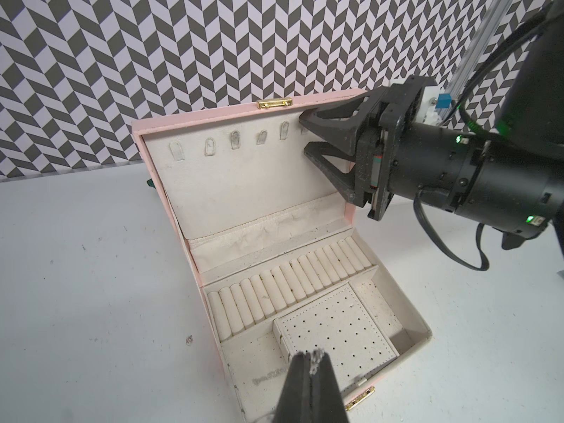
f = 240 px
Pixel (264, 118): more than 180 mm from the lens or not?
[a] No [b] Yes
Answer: b
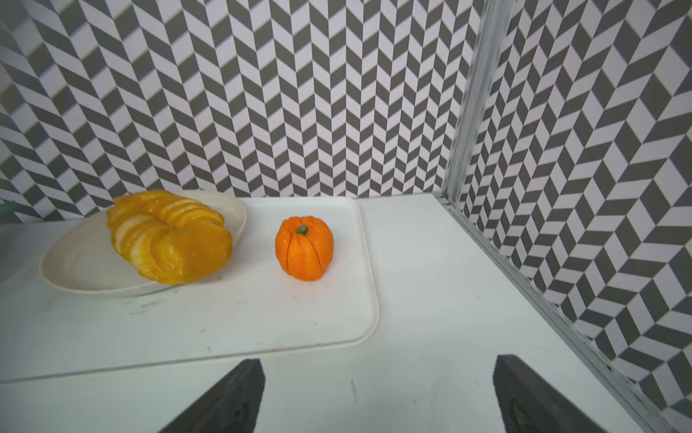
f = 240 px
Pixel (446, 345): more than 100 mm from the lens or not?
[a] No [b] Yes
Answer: b
